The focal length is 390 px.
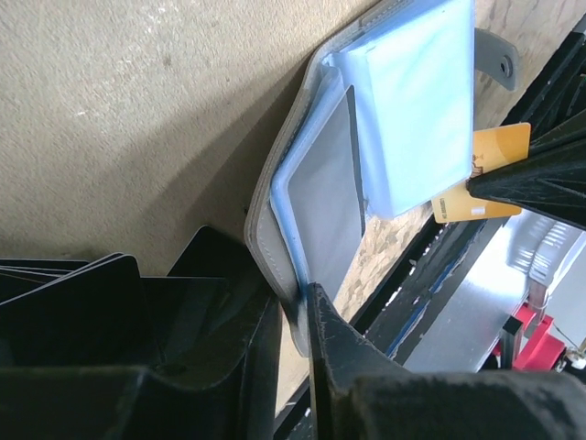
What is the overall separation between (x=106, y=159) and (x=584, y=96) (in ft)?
1.26

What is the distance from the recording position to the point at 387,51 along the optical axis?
0.461 ft

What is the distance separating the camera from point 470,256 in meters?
0.36

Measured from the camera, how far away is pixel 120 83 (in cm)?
10.4

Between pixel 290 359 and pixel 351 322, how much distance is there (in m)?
0.06

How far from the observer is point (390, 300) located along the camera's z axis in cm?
29.0

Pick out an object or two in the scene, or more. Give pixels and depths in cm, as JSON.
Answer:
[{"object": "orange-yellow credit card", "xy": [506, 144], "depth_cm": 20.1}, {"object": "grey card", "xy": [332, 182], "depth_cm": 15.1}, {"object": "black flat case", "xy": [39, 302], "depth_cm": 10.1}]

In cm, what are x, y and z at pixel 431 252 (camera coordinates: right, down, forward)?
(10.9, 2.5, 30.2)

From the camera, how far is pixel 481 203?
0.786 feet

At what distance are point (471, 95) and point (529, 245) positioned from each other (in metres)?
0.48

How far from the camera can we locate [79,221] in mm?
113

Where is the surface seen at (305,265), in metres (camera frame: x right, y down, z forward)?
(0.005, 0.016, 0.139)

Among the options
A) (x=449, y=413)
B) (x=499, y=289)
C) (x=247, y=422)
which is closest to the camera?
(x=449, y=413)

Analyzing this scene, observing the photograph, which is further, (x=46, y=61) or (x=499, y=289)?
(x=499, y=289)

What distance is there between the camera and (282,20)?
5.05 inches

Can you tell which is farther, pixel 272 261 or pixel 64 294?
pixel 272 261

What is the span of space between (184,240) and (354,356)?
0.273 feet

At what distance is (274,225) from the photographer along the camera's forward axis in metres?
0.12
